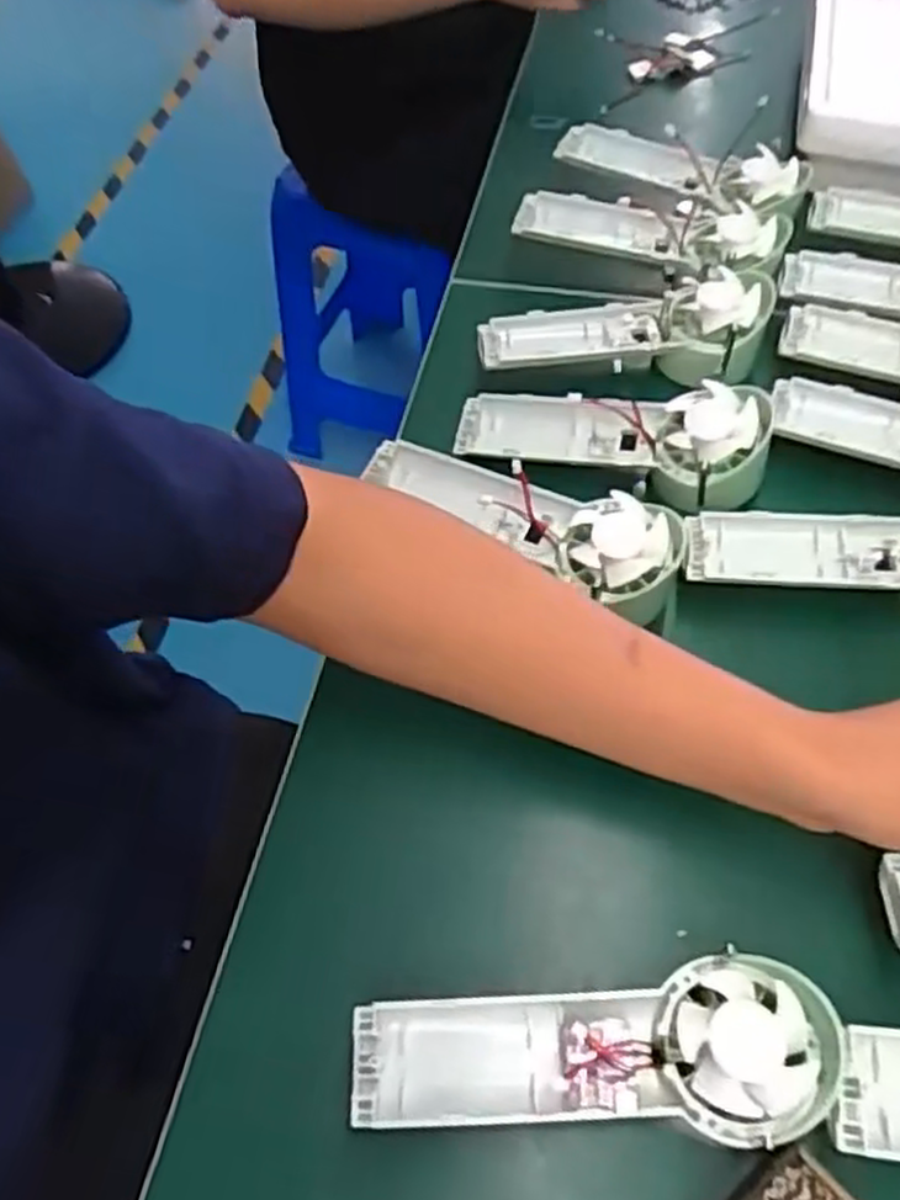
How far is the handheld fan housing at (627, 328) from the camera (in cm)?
55.5
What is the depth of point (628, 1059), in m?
0.319
